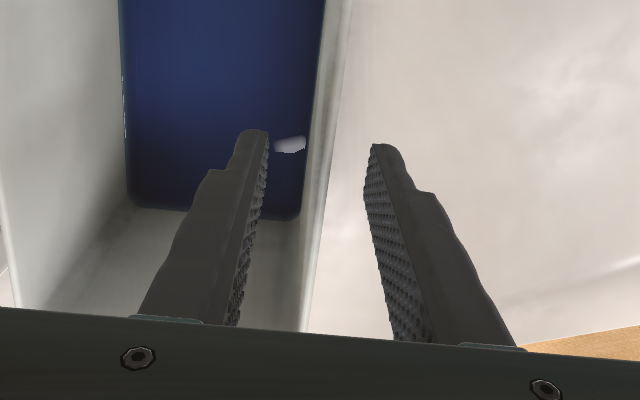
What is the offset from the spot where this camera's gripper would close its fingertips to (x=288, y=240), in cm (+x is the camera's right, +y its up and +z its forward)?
(-1.9, -4.1, 11.9)

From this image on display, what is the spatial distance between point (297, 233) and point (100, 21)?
0.165 m

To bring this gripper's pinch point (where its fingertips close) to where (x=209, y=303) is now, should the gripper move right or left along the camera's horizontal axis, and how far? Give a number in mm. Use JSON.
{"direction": "left", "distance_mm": 21}

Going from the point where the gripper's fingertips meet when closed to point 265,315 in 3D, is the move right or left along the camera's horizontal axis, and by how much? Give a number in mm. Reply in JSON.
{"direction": "left", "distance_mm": 27}

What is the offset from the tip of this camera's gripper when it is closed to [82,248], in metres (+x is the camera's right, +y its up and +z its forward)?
(-0.126, -0.041, 0.065)

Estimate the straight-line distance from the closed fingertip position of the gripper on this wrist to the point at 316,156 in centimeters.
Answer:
1.5

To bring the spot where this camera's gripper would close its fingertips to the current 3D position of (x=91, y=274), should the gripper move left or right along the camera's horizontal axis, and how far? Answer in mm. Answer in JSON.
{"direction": "left", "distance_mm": 121}

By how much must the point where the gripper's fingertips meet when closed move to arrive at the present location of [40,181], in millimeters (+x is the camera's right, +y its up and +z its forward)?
(-119, -7, 11)

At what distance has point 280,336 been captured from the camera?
7.8 cm

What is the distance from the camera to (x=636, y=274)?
0.407 meters

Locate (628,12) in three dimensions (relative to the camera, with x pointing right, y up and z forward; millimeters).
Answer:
(194, 118, 319)

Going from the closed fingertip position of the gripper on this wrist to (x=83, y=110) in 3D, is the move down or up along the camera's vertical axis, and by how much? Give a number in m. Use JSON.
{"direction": "up", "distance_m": 0.031}

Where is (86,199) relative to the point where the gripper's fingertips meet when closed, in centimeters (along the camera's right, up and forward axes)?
(-12.4, -1.4, 6.3)

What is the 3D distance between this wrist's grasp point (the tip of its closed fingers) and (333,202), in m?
0.167

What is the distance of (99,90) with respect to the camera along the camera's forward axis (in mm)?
274

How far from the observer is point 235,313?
116 mm

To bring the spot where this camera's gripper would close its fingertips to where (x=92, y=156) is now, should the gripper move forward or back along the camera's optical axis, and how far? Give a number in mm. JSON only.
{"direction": "forward", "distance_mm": 65}

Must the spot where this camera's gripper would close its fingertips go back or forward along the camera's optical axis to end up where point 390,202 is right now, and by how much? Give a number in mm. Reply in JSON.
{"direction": "back", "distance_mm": 52}

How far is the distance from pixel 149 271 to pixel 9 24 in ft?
0.469

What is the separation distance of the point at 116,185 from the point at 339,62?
0.658 ft
